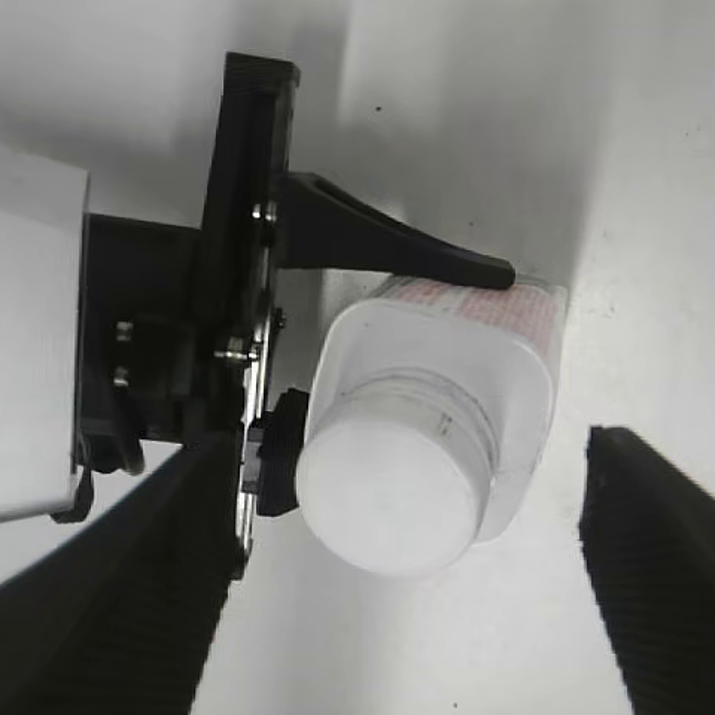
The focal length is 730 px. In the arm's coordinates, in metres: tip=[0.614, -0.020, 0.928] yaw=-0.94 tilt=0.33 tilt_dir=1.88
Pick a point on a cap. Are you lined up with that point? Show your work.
Cap: pixel (383, 499)
Spot straight below the gripper: (444, 427)
Error right in the image ≈ -0.010 m
Error up in the image ≈ -0.014 m
Image right, in the arm's axes = (cos(yaw), sin(yaw)) = (cos(-0.94), sin(-0.94)) = (0.590, -0.808)
Image up, in the arm's axes = (-sin(yaw), cos(yaw)) = (0.808, 0.590)
Move = error right × image right + error up × image up = -0.010 × (0.590, -0.808) + (-0.014) × (0.808, 0.590) = (-0.017, 0.000) m
Goal = tip + move = (0.614, -0.020) + (-0.017, 0.000) = (0.597, -0.020) m
Distance to move = √((-0.017)² + 0.000²) = 0.017 m
Lined up (within 0.02 m)? 0.017 < 0.02, so yes
